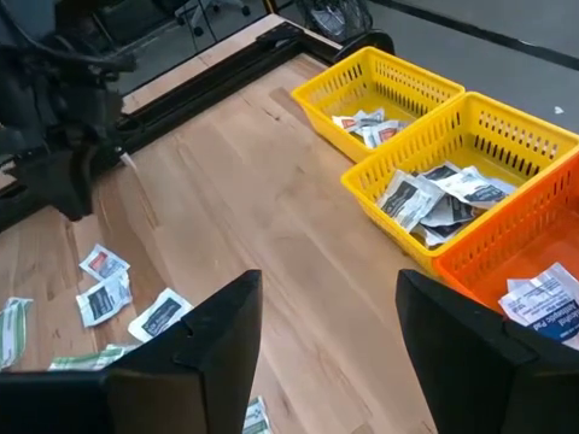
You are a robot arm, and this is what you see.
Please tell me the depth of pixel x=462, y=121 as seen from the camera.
36.2 centimeters.
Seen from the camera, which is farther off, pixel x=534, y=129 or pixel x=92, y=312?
Pixel x=92, y=312.
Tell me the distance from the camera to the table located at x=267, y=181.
44.8 centimeters.
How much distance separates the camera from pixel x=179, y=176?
50.3 centimeters.
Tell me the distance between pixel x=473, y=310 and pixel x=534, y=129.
29.8 centimeters.
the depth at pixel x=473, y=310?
7.6 centimeters.
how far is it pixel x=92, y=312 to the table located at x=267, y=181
22.9 centimeters.
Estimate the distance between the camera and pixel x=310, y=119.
45.9 centimeters.
